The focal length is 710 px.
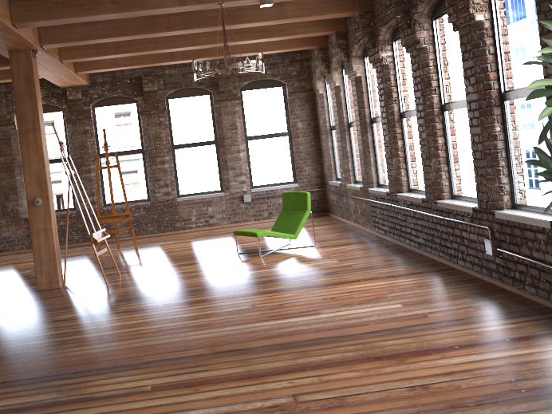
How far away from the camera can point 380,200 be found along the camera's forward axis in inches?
403

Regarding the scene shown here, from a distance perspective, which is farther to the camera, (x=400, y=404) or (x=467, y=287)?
(x=467, y=287)

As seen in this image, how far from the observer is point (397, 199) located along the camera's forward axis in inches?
371

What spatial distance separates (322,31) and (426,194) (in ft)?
11.9

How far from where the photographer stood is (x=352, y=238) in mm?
10642

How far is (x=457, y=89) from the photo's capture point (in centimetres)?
745

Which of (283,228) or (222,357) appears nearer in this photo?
(222,357)

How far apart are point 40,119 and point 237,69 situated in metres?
3.04

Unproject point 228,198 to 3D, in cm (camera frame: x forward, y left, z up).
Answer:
(1407, 95, 18)

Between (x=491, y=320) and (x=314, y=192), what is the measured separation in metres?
8.88

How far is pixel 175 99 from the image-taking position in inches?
550

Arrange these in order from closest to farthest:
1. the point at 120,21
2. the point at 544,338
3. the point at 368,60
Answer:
the point at 544,338 → the point at 120,21 → the point at 368,60

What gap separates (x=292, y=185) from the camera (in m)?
14.2

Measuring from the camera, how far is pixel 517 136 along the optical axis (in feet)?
20.4

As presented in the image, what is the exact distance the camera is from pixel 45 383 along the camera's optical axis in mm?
5070

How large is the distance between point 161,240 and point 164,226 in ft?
3.10

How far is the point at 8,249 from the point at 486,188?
1003 centimetres

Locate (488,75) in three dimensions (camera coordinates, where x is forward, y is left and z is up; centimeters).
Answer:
(639, -190, 118)

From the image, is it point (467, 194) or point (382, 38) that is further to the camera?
point (382, 38)

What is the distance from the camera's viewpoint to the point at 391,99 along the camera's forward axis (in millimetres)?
9312

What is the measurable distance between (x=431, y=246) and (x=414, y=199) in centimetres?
66

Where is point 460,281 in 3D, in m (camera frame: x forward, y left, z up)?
(6.97, -1.77, -0.71)

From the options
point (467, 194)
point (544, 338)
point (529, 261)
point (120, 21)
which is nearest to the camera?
point (544, 338)
